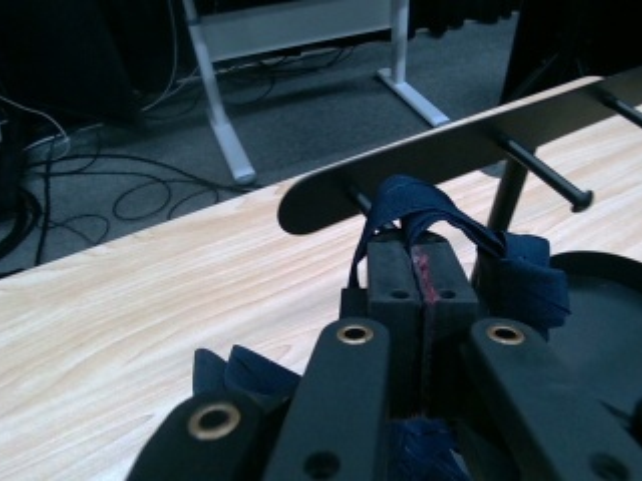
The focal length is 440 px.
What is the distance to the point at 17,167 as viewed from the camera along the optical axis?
1434 millimetres

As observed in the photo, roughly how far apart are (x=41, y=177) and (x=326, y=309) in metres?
1.51

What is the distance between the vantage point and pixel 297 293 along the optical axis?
34.6cm

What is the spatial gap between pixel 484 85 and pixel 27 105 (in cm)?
169.2

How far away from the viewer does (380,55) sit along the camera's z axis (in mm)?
1967

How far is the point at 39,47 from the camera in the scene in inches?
54.80

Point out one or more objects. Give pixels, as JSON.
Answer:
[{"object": "strap", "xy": [418, 205]}]

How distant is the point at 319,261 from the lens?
1.201 ft

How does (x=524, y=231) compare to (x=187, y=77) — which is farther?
(x=187, y=77)

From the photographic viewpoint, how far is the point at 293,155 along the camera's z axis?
1.49m

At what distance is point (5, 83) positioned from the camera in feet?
5.01

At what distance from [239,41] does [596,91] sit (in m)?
1.47

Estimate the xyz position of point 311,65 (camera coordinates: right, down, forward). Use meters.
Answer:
(-0.037, -0.777, 1.927)

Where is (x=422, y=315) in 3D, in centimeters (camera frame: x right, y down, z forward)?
(1.9, 1.4, 7.9)

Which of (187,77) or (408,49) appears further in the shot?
(408,49)

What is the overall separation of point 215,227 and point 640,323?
35.4 cm

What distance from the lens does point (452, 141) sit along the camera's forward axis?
149 millimetres

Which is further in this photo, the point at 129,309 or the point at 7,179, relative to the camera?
the point at 7,179
